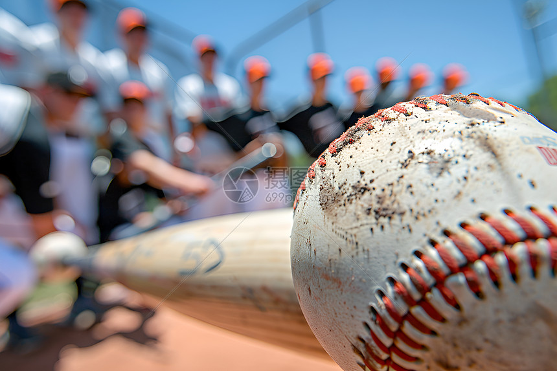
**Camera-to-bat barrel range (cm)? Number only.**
33.3

